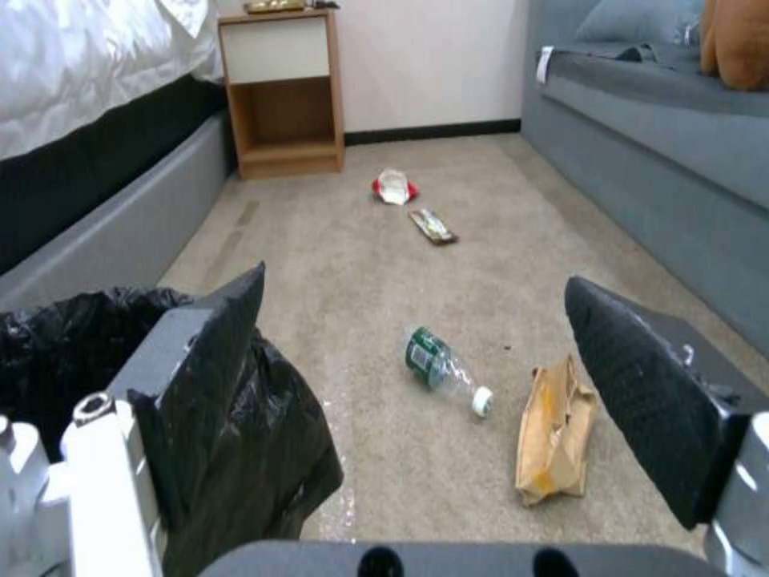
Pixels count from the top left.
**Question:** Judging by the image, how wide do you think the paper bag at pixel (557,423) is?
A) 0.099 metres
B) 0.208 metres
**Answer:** A

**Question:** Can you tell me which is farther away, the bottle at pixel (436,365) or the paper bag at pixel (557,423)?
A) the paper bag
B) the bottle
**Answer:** B

